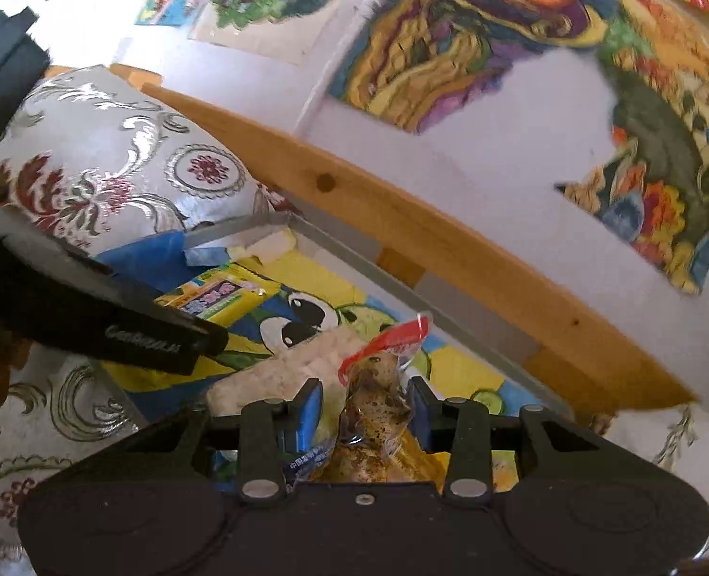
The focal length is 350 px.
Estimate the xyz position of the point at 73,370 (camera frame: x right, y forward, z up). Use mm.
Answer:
(-185, 175, -52)

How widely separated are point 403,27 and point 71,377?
476mm

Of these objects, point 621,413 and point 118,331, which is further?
point 621,413

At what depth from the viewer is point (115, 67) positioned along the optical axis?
15.43 inches

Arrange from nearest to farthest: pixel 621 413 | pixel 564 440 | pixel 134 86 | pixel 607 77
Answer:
pixel 564 440 < pixel 621 413 < pixel 607 77 < pixel 134 86

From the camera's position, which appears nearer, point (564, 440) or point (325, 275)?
point (564, 440)

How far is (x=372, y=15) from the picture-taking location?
13.75 inches

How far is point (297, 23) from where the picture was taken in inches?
15.05

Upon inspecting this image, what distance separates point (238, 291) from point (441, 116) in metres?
0.294

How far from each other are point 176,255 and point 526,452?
0.857ft

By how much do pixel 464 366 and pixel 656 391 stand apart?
0.735 ft

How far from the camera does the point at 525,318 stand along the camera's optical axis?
307 mm

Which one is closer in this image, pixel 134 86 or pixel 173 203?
pixel 173 203

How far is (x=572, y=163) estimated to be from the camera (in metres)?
0.319

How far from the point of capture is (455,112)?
1.153ft

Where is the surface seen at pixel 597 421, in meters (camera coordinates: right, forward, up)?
(0.219, 0.248, -0.118)

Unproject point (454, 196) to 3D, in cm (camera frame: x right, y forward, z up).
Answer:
(11.0, 37.4, 10.2)

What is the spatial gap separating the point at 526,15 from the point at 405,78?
0.177 metres

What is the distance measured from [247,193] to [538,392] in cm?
33.8

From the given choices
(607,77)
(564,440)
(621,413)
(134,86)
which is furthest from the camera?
(134,86)

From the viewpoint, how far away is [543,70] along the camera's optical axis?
30.4cm

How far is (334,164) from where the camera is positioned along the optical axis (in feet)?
1.129

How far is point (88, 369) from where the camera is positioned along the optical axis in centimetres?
17.9
